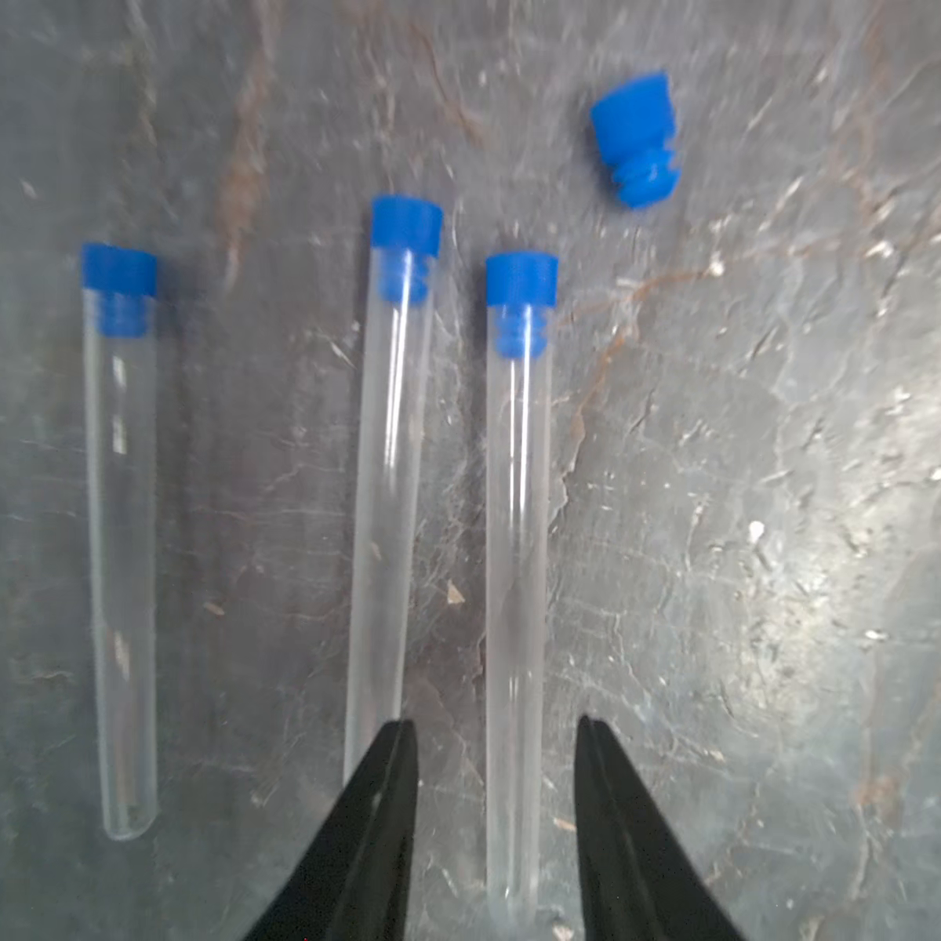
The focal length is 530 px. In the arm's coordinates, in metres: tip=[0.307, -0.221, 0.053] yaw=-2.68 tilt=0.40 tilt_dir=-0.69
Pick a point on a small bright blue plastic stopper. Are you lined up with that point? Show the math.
Small bright blue plastic stopper: at (521, 272)
Where the gripper would land: (520, 646)
Gap right in the picture: about 0.002 m
Gap up in the picture: about 0.085 m
Picture right, in the arm's axes = (cos(yaw), sin(yaw)) = (cos(-2.68), sin(-2.68)) = (-0.895, -0.445)
Picture up, in the arm's axes = (-sin(yaw), cos(yaw)) = (0.445, -0.895)
Move = gap right * picture right + gap up * picture up = 0.002 * (-0.895, -0.445) + 0.085 * (0.445, -0.895) = (0.036, -0.077) m
Goal = tip + move = (0.307, -0.221) + (0.036, -0.077) = (0.343, -0.298) m
Distance to move = sqrt(0.036^2 + (-0.077)^2) = 0.085 m
Lined up (within 0.02 m)? 0.085 >= 0.02, so no
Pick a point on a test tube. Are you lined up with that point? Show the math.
Test tube: at (119, 272)
Where the gripper would land: (520, 646)
Gap right in the picture: about -0.099 m
Gap up in the picture: about 0.088 m
Picture right, in the arm's axes = (cos(yaw), sin(yaw)) = (cos(-2.68), sin(-2.68)) = (-0.895, -0.445)
Picture up, in the arm's axes = (-sin(yaw), cos(yaw)) = (0.445, -0.895)
Move = gap right * picture right + gap up * picture up = -0.099 * (-0.895, -0.445) + 0.088 * (0.445, -0.895) = (0.128, -0.035) m
Goal = tip + move = (0.307, -0.221) + (0.128, -0.035) = (0.435, -0.256) m
Distance to move = sqrt(0.128^2 + (-0.035)^2) = 0.133 m
Lined up (within 0.02 m)? 0.133 >= 0.02, so no
